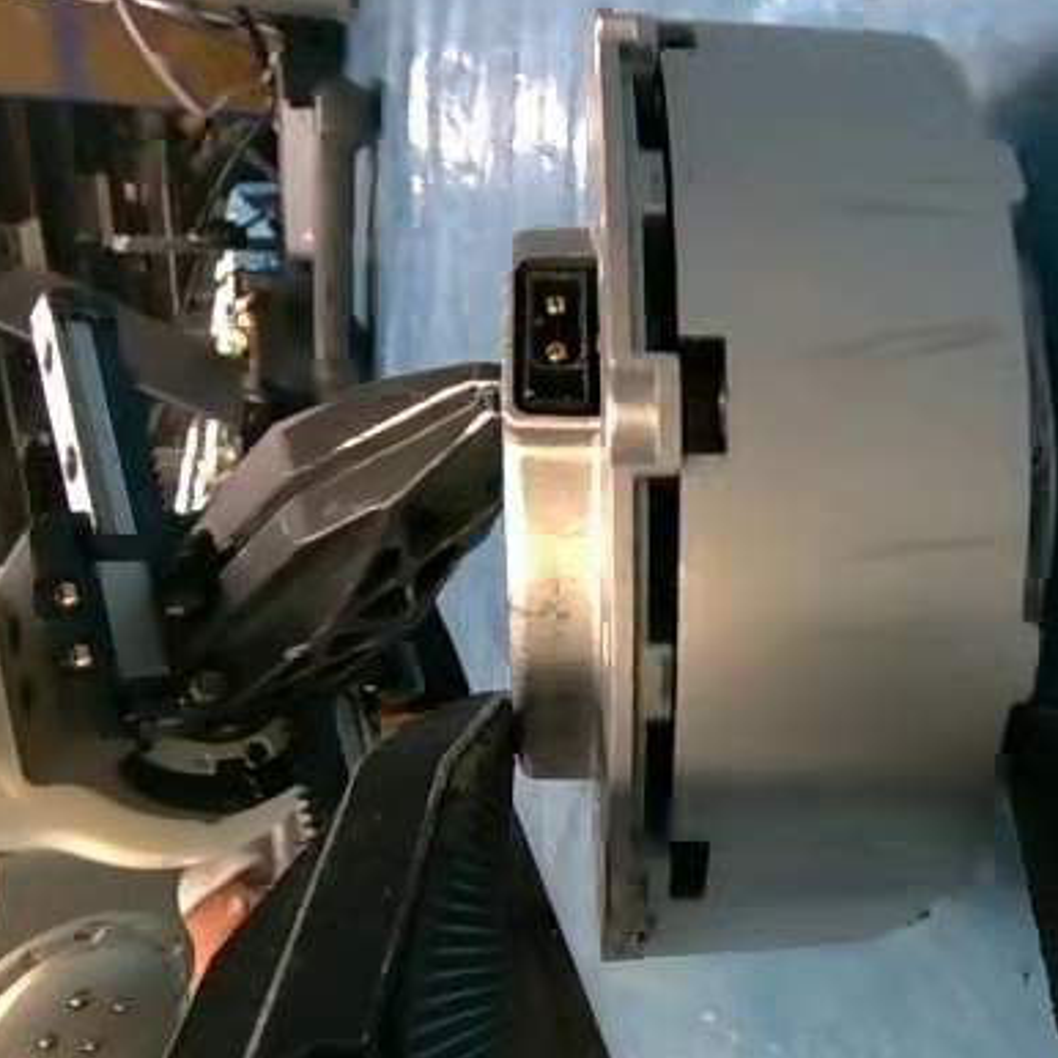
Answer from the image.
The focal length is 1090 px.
**Question:** How long is the housing in actual size? I need it in inches.
**Answer:** The length of the housing is about 3.3 inches.

**Question:** Grasp planning: width of the housing? I need it in inches.
**Answer:** The real-world width of the housing is close to 1.7 inches.

**Question:** Tell me the distance from the viewpoint to the housing. I need it in inches.
**Answer:** The estimated depth of the housing from the camera is 3.2 inches.

